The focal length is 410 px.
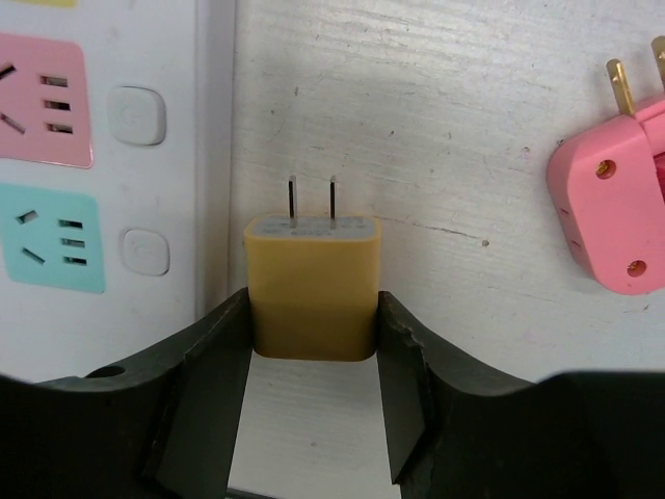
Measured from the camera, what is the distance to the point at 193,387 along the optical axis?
0.267 feet

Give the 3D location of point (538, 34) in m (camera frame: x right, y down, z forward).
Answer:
(0.063, -0.067, 0.123)

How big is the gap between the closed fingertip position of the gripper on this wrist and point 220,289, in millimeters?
36

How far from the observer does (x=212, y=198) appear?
0.129 meters

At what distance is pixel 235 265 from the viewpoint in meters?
0.159

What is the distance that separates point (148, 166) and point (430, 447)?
10.4 cm

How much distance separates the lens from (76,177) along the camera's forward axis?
0.396ft

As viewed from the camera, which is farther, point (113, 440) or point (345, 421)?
point (345, 421)

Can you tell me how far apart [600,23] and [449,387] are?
123mm

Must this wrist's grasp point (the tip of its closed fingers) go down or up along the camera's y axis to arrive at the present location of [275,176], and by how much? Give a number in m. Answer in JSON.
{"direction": "up", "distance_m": 0.045}

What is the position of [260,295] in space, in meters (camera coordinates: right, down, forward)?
(-0.022, 0.012, 0.126)

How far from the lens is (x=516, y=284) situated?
6.04 inches

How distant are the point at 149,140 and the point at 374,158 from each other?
0.235 feet

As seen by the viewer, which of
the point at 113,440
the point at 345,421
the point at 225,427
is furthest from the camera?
the point at 345,421

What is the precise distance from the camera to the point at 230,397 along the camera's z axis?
111mm

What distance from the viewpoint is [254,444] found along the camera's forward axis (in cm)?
19.5

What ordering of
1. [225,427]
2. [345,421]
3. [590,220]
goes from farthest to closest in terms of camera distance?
1. [345,421]
2. [590,220]
3. [225,427]

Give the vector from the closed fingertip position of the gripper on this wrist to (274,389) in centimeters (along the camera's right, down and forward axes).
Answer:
(-2.0, 4.3, 3.2)

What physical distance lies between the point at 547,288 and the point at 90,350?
169mm

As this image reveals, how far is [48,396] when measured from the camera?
4.3 cm

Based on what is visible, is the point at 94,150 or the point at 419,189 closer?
the point at 94,150

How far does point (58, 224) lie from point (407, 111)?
0.386 ft

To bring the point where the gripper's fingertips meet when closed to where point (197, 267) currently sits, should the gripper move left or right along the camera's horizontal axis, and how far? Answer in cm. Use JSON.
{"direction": "left", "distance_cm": 3.7}

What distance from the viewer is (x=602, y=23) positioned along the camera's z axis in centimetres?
12.1

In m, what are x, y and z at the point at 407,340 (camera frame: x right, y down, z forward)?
(0.018, 0.020, 0.097)

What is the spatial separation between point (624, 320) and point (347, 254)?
11.7cm

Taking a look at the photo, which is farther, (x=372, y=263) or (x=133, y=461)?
(x=372, y=263)
